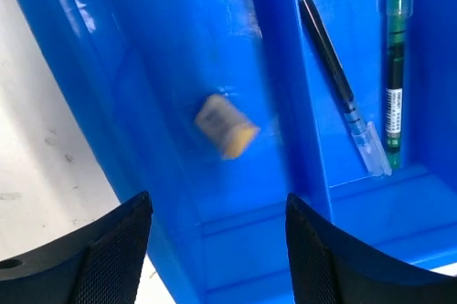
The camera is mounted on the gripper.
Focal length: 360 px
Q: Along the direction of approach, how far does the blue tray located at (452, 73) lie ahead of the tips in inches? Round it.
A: 3 inches
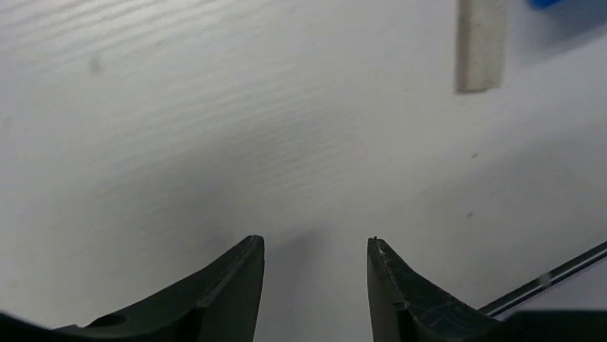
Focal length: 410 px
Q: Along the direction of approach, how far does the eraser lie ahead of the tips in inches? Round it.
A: 4 inches
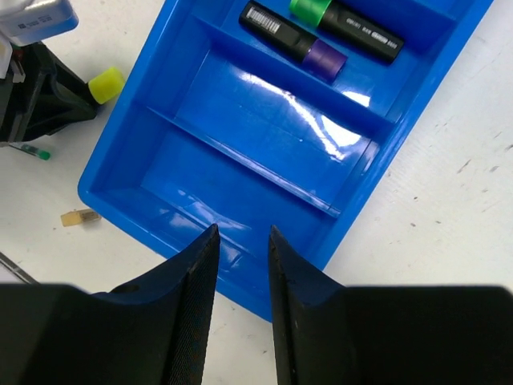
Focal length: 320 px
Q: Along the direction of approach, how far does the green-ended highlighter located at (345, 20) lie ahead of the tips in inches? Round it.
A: 8 inches
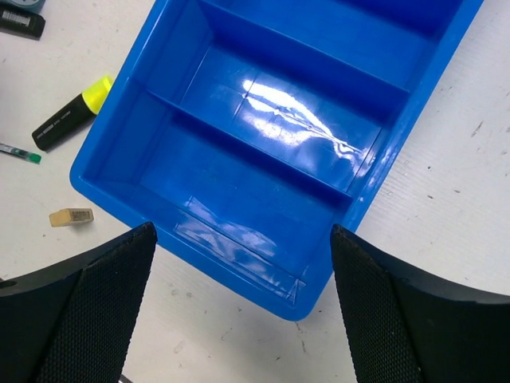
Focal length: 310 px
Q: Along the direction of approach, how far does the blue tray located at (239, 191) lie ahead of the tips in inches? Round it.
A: 4 inches
